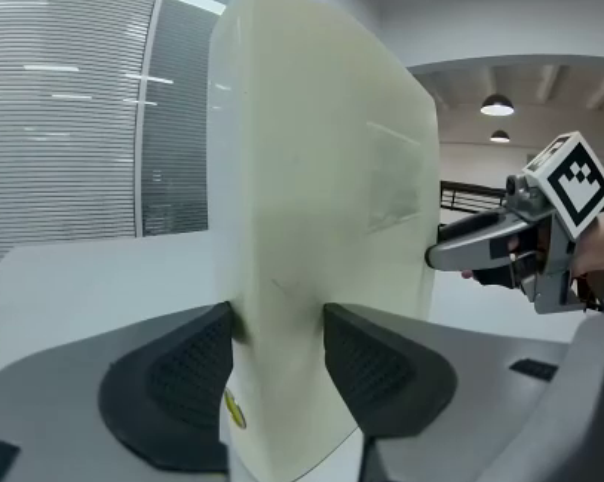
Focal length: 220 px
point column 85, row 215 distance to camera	754 mm
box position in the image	column 321, row 248
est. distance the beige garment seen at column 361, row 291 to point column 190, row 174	not visible
